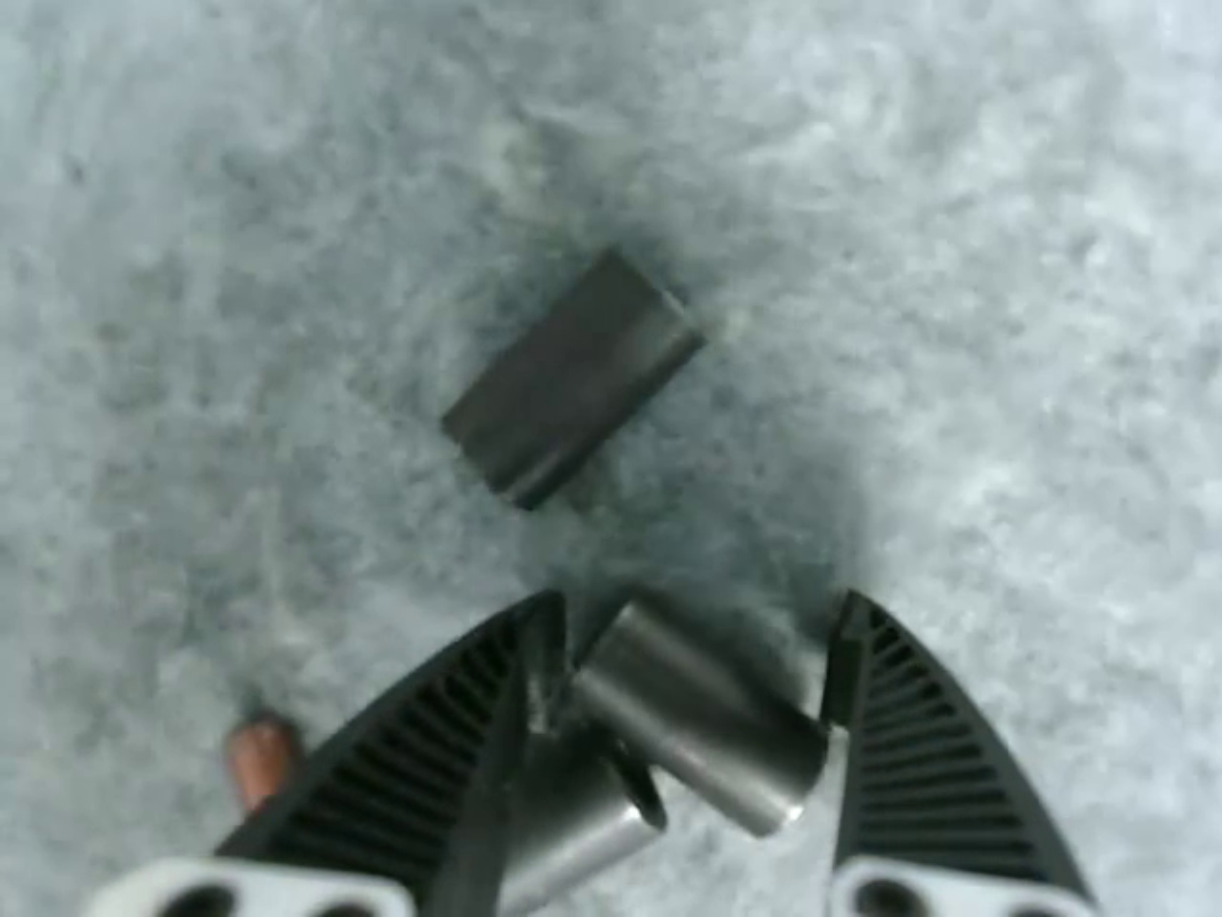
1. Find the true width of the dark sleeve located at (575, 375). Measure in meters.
About 0.016 m across.
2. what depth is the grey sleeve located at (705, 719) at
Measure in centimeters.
That's 10.6 cm.
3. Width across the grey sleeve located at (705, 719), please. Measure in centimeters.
About 1.5 cm.
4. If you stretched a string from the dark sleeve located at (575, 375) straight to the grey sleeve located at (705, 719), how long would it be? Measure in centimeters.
approx 4.5 cm
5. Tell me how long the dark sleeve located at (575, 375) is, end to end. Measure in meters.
About 0.032 m.
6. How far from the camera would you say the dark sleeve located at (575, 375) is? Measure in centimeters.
10.6 cm or so.
